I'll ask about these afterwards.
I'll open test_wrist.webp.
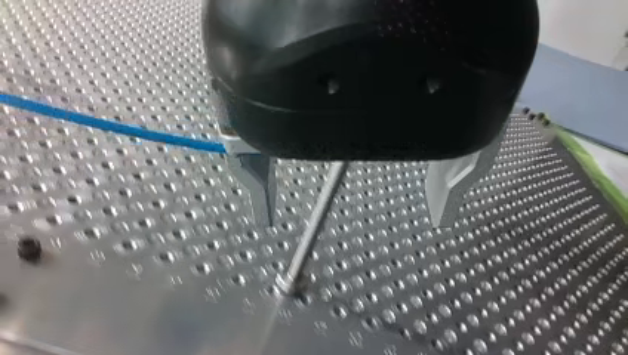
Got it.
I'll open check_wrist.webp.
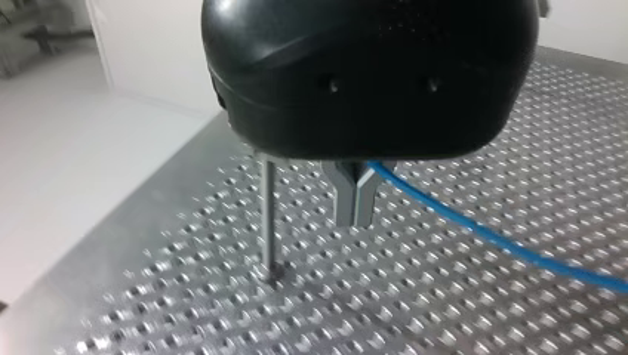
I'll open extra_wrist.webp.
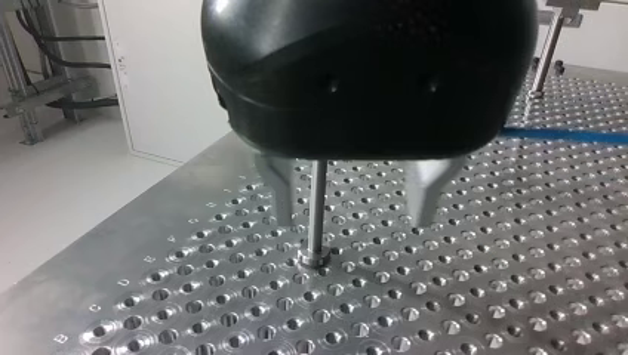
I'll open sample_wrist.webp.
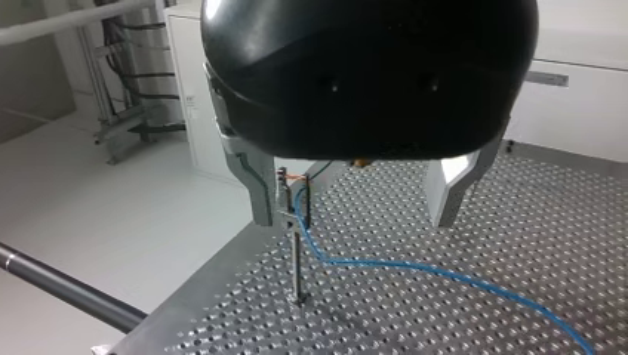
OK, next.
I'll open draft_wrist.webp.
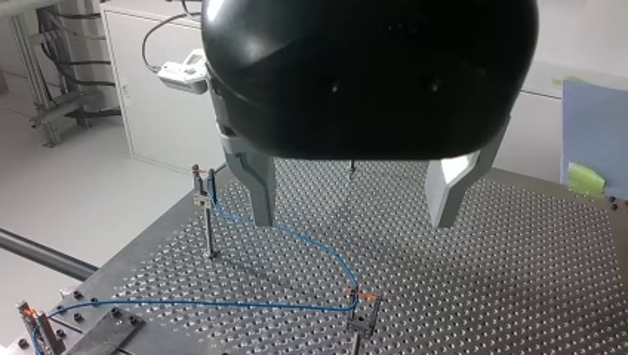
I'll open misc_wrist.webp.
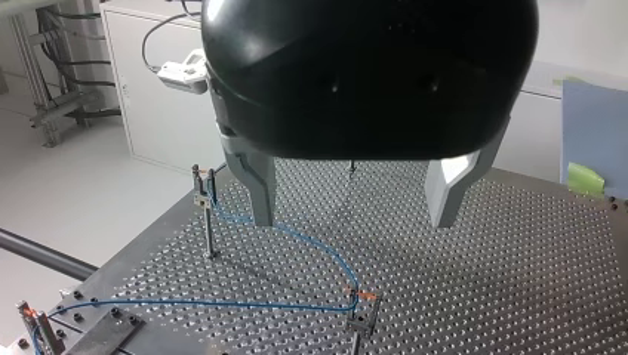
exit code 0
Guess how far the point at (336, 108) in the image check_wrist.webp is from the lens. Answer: It's about 85 mm away.
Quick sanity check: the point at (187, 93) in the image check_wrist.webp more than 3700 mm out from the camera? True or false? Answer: false
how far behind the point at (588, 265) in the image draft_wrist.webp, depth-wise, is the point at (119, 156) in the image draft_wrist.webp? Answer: 1452 mm more distance.
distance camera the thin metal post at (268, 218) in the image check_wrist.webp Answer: It's about 272 mm away.
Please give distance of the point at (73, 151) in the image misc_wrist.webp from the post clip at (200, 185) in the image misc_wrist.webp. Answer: Around 1898 mm.
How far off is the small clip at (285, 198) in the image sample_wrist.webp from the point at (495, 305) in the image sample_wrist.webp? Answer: Around 265 mm, point to point.
